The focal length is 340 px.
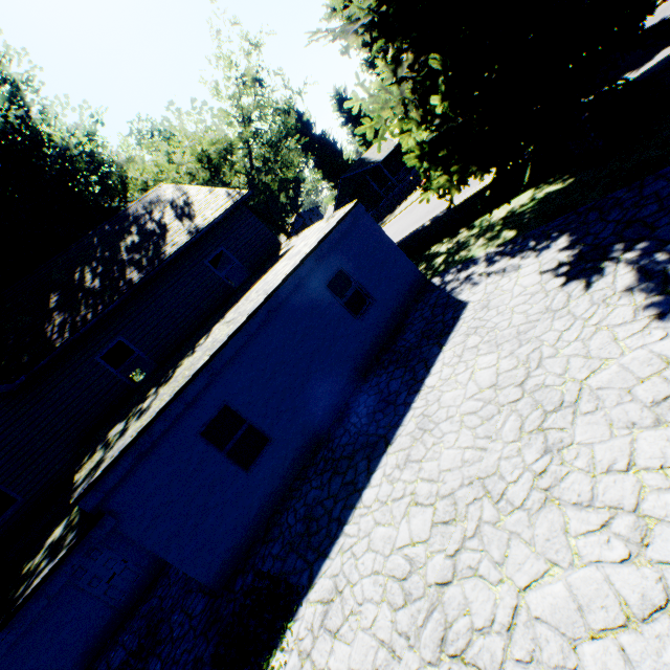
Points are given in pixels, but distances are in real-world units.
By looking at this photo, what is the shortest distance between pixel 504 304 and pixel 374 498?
14.7 ft

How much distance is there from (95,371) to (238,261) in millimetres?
6317

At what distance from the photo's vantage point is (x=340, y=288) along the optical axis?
10102 millimetres

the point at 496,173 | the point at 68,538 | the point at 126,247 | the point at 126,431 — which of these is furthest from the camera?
the point at 126,247

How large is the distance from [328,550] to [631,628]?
13.2 ft

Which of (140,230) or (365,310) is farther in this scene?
(140,230)

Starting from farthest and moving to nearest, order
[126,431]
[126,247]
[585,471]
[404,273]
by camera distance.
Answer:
[126,247]
[404,273]
[126,431]
[585,471]

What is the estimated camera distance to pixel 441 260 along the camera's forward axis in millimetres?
11688

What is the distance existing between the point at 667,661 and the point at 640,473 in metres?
1.36

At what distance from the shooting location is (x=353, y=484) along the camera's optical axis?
6223 mm

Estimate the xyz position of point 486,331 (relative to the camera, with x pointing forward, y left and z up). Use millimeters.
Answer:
(6520, -2944, 71)

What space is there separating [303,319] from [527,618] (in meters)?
7.21

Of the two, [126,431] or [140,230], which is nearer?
[126,431]

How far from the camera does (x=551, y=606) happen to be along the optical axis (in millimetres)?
2865

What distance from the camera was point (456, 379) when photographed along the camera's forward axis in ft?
20.1

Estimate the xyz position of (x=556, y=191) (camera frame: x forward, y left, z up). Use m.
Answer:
(8.68, -5.74, 3.73)

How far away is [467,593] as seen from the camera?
3.44m

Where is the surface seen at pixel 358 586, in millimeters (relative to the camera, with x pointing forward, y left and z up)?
(4496, -316, -3379)

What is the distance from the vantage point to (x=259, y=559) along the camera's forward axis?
268 inches

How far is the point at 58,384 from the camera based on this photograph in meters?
10.4

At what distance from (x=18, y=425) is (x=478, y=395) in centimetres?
1249

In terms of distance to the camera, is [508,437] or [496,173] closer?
[508,437]

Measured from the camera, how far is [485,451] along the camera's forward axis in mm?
4516
